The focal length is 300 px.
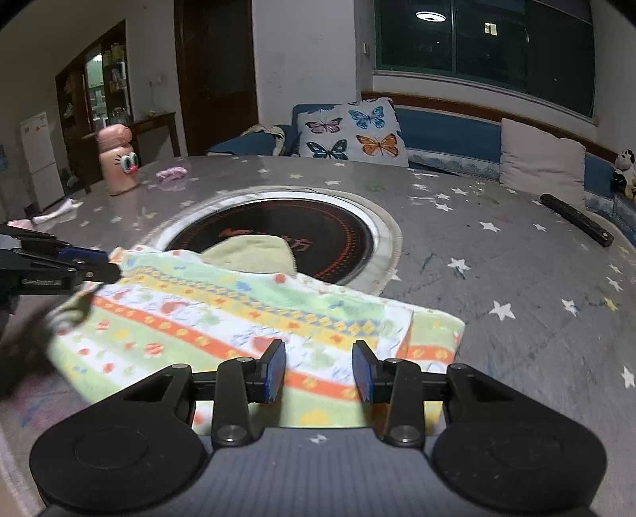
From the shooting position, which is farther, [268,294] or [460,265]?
[460,265]

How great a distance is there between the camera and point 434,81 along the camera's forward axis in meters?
1.861

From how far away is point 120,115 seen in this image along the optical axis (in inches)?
86.86

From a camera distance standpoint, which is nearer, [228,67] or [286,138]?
[286,138]

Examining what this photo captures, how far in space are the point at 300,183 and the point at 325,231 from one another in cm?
16.5

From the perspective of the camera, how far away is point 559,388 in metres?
0.143

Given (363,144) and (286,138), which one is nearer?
(363,144)

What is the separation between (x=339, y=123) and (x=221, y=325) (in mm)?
1644

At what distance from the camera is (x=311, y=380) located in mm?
159

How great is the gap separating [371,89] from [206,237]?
2393 mm

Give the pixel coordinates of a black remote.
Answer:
[576,219]

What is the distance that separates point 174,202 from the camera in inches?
17.15

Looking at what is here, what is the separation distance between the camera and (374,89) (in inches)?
82.41

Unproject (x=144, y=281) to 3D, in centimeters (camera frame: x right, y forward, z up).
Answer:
(-14.6, 21.8, -0.5)

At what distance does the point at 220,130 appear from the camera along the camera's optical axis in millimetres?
2377

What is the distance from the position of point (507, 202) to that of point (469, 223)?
0.490 ft

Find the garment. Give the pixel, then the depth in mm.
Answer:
(239, 314), 193 mm

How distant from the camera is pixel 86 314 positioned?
7.37 inches

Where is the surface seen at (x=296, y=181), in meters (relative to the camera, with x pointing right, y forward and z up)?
(-0.035, 0.472, 0.155)
